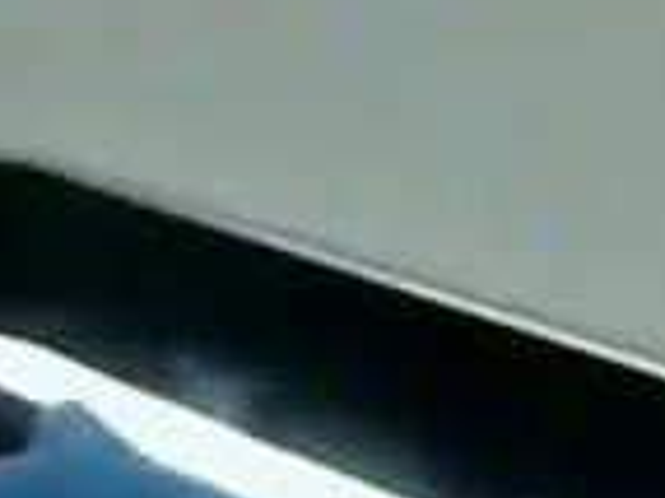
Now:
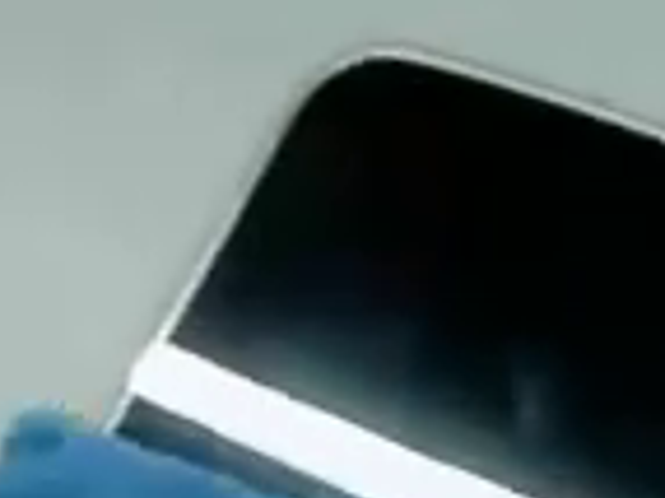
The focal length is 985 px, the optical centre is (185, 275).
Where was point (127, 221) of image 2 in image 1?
out of view
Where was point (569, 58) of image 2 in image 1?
[153, 148]
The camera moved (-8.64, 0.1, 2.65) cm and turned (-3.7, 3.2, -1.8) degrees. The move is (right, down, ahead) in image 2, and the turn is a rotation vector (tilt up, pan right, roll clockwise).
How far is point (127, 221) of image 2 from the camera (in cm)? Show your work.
Same point in image 1: out of view, so can't triangulate
Depth ≈ 17.8 cm
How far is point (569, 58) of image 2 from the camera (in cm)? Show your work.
Same point in image 1: (153, 148)
Lens distortion: too large to triangulate
Depth ≈ 16.7 cm
